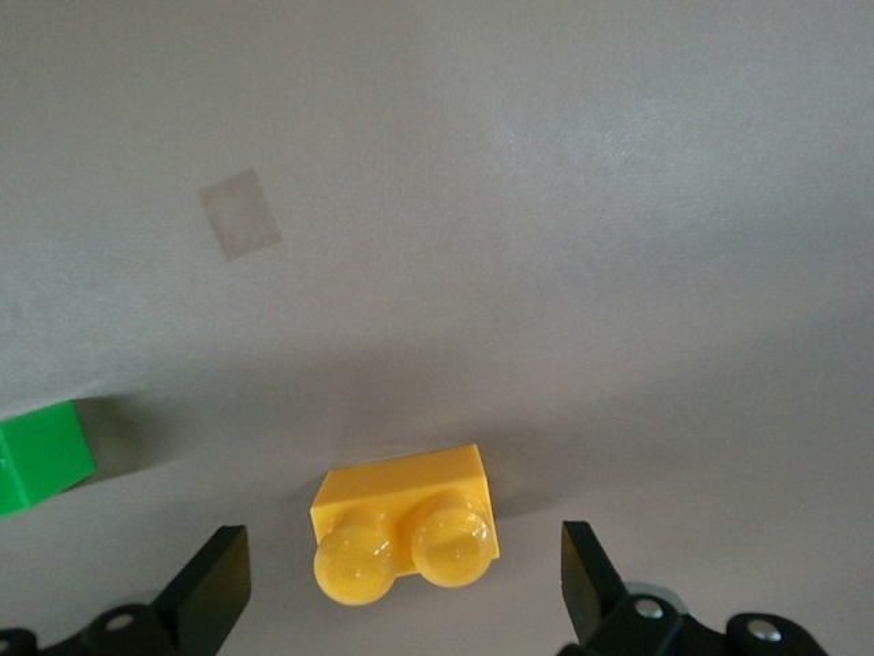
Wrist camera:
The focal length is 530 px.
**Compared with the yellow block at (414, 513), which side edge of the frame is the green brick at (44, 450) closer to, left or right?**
left

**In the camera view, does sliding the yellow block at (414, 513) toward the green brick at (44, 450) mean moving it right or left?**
left

